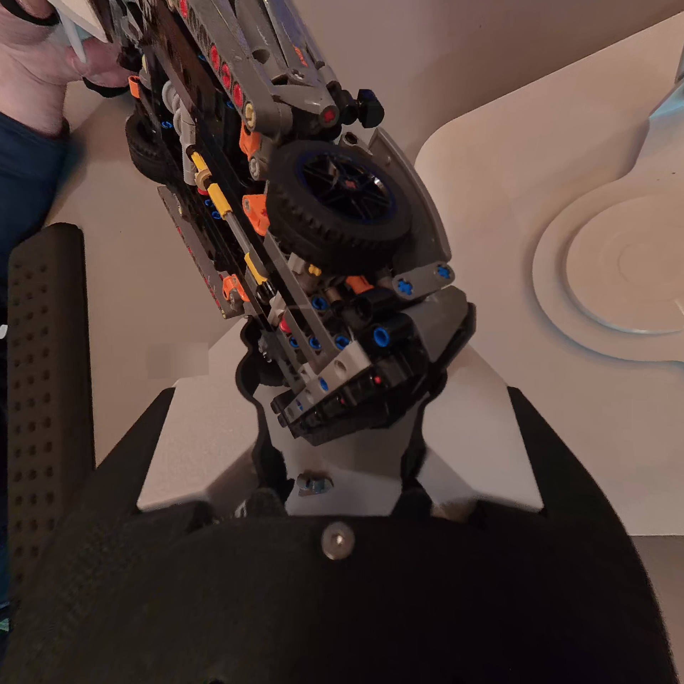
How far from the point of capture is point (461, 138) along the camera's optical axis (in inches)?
6.59

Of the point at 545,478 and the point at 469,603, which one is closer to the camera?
the point at 469,603

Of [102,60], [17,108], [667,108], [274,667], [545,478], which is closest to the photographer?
[274,667]

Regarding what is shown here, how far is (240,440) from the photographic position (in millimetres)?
71

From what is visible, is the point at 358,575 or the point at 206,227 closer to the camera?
the point at 358,575

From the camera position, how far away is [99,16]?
159 millimetres

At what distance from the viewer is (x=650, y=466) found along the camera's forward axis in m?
0.125

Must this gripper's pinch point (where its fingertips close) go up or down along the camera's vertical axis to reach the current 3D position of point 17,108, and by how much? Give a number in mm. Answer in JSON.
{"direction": "up", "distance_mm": 203}

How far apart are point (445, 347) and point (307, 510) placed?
157 millimetres

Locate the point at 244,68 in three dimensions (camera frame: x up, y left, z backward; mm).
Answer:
(83, 30, -88)

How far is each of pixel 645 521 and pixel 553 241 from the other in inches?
5.17

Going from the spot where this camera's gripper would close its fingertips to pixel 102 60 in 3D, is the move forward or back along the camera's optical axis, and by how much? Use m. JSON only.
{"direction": "forward", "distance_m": 0.080}

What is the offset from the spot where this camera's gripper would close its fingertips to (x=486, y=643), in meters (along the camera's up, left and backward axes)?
(-0.056, -0.019, 0.113)

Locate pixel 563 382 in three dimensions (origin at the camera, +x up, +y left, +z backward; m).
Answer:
(-0.020, -0.108, -0.139)

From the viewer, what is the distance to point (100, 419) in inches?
10.39

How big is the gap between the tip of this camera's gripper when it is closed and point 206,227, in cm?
7.7

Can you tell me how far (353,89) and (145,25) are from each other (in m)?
0.125

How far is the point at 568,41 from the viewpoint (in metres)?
0.154

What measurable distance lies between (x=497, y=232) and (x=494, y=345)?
61 millimetres

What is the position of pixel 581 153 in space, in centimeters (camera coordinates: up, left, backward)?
(9.5, -12.1, -14.5)

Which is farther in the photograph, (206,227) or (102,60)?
(102,60)

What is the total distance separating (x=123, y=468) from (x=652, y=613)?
0.101 m

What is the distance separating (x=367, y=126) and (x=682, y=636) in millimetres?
242

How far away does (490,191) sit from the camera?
0.523 ft

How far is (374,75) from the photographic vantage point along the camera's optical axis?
195 mm

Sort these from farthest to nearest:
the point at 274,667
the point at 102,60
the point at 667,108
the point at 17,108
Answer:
the point at 17,108, the point at 102,60, the point at 667,108, the point at 274,667

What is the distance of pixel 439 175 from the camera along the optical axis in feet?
0.559
